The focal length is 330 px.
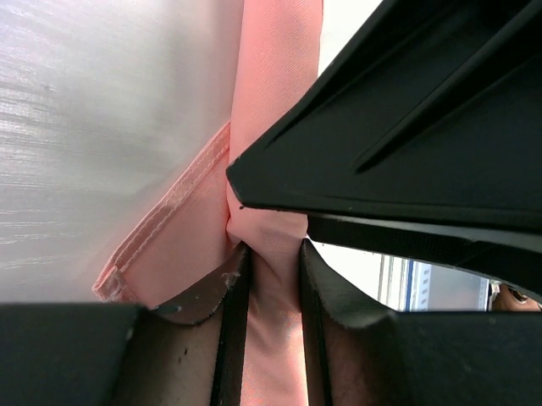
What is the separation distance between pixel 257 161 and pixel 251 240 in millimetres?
53

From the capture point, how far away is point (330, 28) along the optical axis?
7.64 inches

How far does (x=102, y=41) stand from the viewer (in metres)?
0.101

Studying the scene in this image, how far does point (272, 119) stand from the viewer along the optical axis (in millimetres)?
130

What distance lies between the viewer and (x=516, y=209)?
0.181 ft

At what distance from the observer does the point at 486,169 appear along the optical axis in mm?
61

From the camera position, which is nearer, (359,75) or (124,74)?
(359,75)

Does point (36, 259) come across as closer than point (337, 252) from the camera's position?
Yes

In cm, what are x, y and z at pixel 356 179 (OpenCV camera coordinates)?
(1.7, -0.5, 7.2)

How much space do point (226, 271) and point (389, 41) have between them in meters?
0.078

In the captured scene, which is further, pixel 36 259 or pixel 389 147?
pixel 36 259

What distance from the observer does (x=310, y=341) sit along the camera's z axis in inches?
3.68

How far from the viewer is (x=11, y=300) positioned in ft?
0.291

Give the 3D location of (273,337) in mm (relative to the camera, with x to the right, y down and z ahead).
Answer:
(-1, 57, 142)

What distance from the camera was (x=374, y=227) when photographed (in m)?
0.137

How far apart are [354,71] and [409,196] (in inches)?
1.28

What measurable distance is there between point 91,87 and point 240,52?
0.063m
